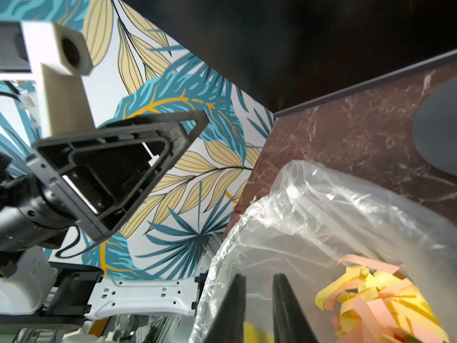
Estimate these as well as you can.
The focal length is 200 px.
Determine if the pink sticky note seen at (389,268) is positioned left of the end effector. no
If the end effector travels 6 cm straight along where it's pointed, does it stop short of the pink sticky note seen at (389,268)? yes
